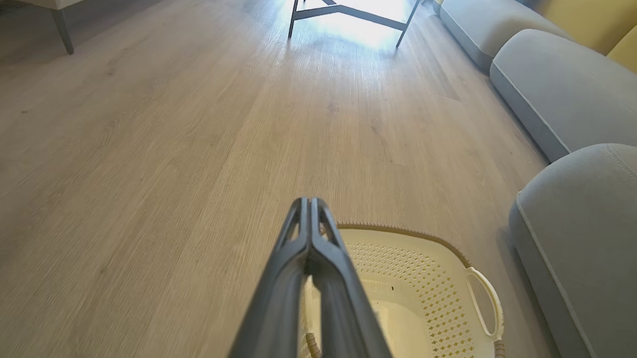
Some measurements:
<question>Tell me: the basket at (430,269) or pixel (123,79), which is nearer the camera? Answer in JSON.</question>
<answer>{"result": "basket at (430,269)"}</answer>
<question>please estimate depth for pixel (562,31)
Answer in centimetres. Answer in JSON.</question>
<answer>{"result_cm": 152.9}</answer>
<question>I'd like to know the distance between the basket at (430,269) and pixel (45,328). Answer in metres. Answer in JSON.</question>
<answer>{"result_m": 0.650}</answer>
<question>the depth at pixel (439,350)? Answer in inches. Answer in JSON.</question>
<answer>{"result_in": 19.1}</answer>
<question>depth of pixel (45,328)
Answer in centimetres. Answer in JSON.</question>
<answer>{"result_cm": 39.8}</answer>
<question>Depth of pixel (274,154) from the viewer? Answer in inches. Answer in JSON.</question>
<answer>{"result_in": 30.1}</answer>
